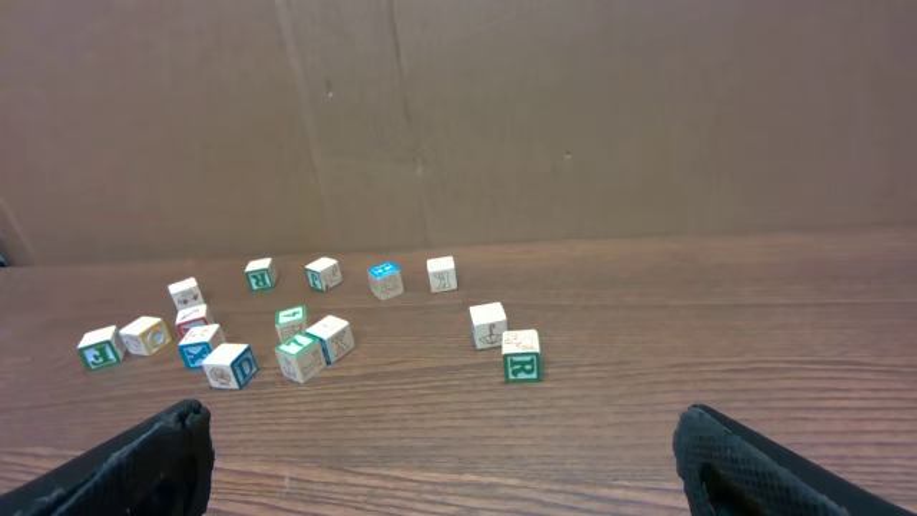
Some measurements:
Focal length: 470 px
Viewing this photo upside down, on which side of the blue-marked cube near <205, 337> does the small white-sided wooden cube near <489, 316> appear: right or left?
left
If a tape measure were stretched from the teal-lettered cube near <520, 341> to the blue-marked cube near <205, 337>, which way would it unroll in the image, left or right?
left
